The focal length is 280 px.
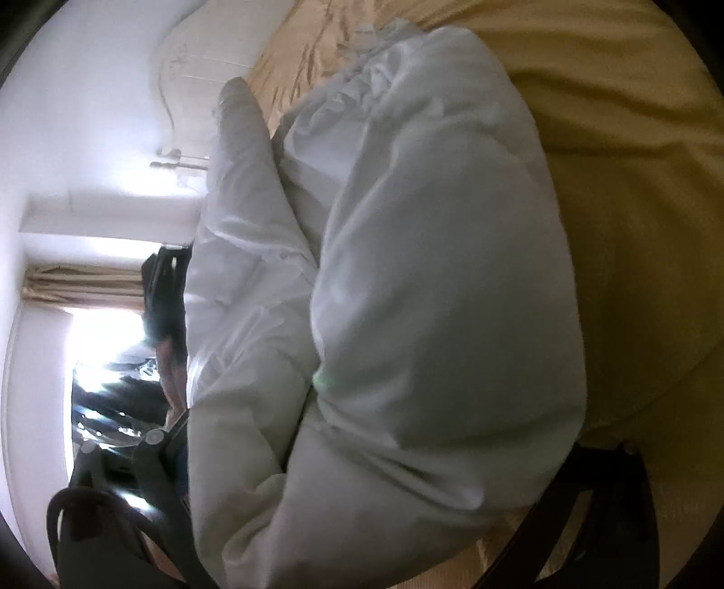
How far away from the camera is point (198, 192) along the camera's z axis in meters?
1.666

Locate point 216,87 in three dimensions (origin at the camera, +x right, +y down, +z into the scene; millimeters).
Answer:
(-815, -1216, 1097)

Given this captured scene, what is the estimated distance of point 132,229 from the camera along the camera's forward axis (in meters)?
1.387

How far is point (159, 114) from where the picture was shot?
3.513ft

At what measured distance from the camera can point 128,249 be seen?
1.402m

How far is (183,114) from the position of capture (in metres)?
1.151

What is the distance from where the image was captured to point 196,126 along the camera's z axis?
1.250m

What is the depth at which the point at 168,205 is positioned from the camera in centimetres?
159.5

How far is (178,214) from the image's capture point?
1.674 metres

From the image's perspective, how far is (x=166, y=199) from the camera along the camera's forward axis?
5.205 ft
